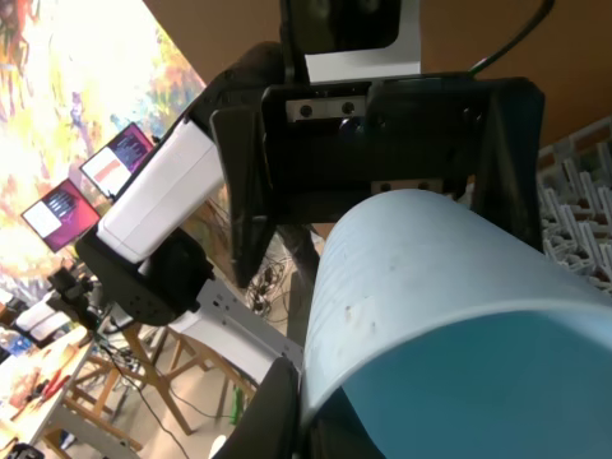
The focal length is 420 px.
Measured from the camera, point (x=23, y=22) is 2.23 meters away.
Taking depth into account, point (x=603, y=88) and point (x=594, y=422) are 0.87 meters apart.
Point (x=160, y=381) and point (x=272, y=298) sit about 0.87 meters from each other.
Of point (x=160, y=381) and point (x=133, y=250), the lower depth value goes to point (x=133, y=250).
In terms of distance to the camera, between point (x=117, y=381) and point (x=594, y=422) the larger belongs to point (x=117, y=381).
Looking at point (x=272, y=298) and point (x=603, y=88), the camera sits closer to point (x=603, y=88).
